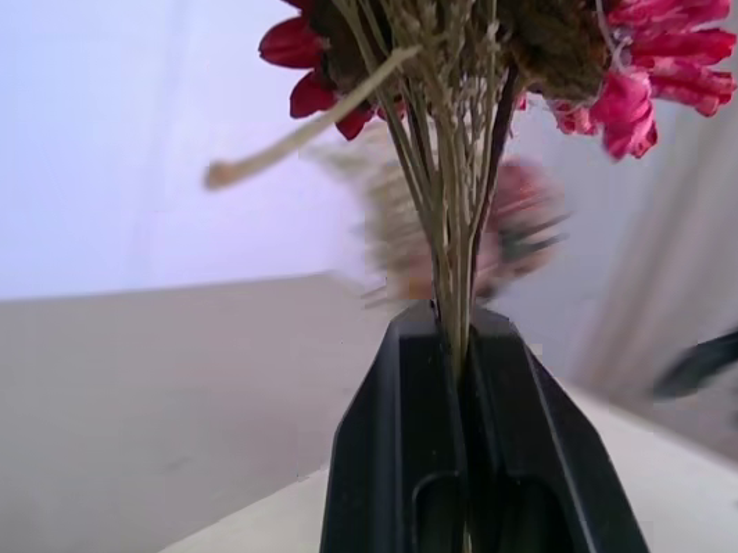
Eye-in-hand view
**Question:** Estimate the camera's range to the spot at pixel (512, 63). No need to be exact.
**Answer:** I'd say 9 cm.

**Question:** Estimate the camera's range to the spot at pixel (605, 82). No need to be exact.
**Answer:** I'd say 10 cm.

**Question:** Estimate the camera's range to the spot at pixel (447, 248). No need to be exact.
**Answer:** I'd say 8 cm.

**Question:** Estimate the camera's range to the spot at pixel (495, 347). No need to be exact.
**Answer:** I'd say 7 cm.

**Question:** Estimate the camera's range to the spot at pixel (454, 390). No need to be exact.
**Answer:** I'd say 7 cm.

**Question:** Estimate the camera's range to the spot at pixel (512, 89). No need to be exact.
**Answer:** I'd say 9 cm.

